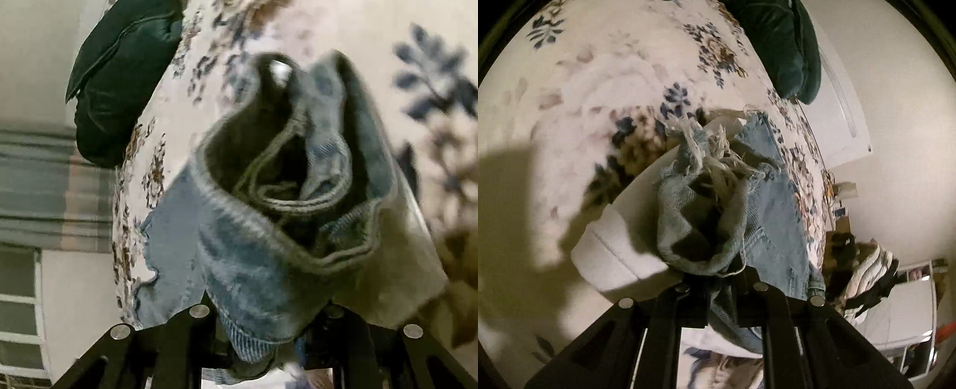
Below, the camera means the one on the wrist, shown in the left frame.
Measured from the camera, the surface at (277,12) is 0.284 metres away.
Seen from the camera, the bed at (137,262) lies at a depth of 0.771 metres.
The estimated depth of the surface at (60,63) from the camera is 1.208 metres.
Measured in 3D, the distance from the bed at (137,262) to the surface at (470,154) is 0.842 metres.
